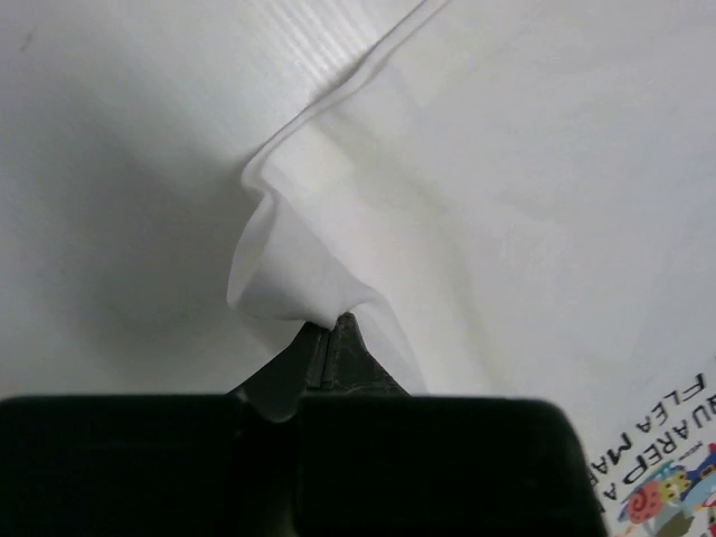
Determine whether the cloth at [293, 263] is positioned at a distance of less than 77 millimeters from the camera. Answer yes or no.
No
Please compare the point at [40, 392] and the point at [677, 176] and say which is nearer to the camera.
The point at [40, 392]
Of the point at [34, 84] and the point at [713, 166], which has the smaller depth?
The point at [34, 84]
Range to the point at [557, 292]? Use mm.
241 millimeters
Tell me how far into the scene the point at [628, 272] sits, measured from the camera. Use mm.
248 millimeters
